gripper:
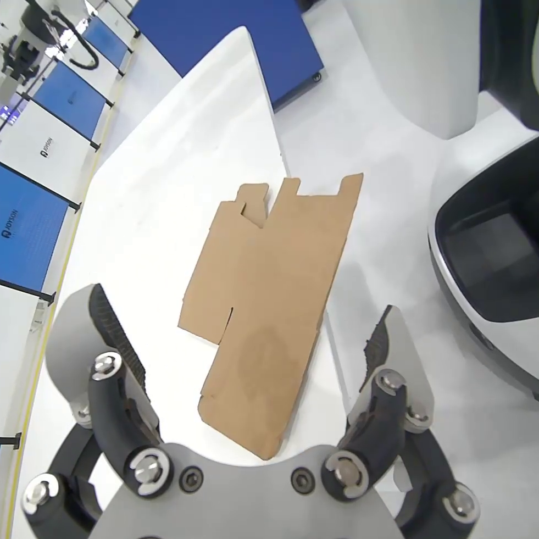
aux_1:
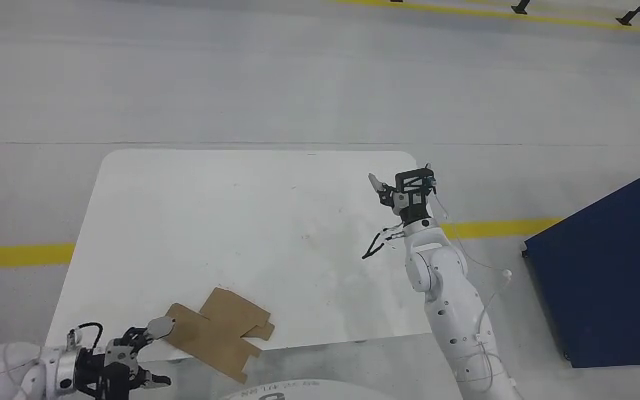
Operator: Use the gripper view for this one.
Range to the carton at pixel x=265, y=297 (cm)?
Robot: 23.0 cm
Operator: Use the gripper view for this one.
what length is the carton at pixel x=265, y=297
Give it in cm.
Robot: 23.9 cm
